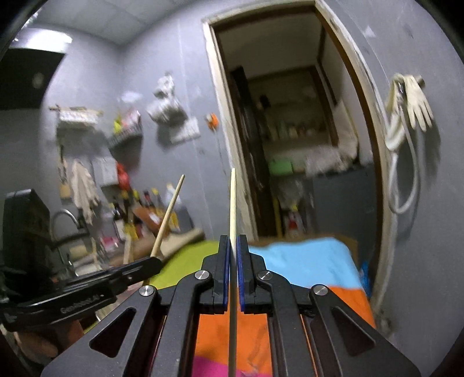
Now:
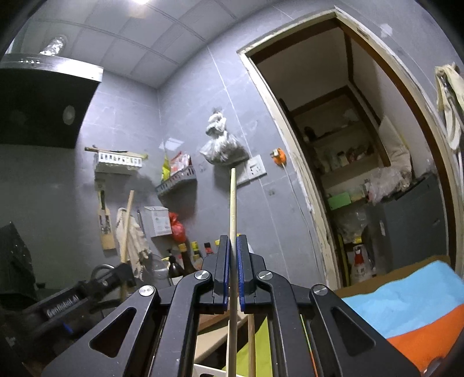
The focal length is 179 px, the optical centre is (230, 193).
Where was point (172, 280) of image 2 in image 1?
[115, 224]
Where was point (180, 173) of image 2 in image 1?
[129, 130]
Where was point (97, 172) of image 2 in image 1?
[58, 129]
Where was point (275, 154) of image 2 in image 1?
[209, 119]
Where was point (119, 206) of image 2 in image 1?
[75, 157]
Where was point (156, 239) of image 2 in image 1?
[104, 187]
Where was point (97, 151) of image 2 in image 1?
[59, 110]
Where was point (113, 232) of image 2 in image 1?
[69, 182]
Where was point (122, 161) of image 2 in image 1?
[80, 118]
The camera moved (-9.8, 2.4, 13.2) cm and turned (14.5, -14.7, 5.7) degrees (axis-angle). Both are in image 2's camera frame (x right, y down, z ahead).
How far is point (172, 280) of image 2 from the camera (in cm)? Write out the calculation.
Same point in image 1: (115, 224)
Lens distortion: too large to triangulate
Depth ≈ 74.7 cm
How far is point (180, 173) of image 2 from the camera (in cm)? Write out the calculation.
Same point in image 1: (129, 130)
Lens distortion: too large to triangulate
Depth ≈ 88.3 cm
